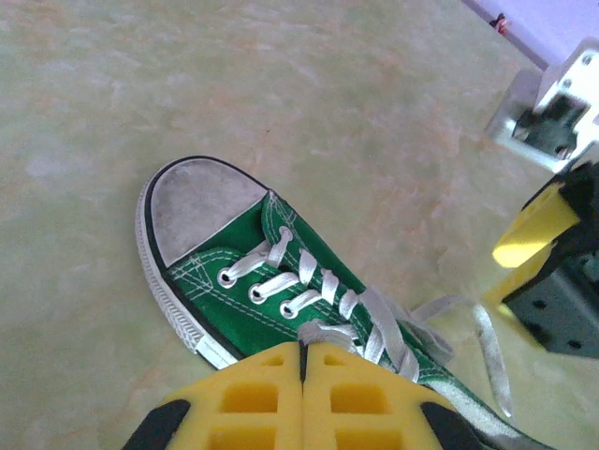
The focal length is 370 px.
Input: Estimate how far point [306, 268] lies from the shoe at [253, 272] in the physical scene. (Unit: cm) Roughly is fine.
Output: 3cm.
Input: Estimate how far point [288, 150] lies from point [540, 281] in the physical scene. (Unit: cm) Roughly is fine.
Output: 19cm.
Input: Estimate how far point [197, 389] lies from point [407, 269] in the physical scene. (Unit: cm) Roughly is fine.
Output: 22cm.
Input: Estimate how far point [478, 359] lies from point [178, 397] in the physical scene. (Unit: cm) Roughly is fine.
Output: 23cm.
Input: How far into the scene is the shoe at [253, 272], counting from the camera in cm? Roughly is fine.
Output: 18cm.
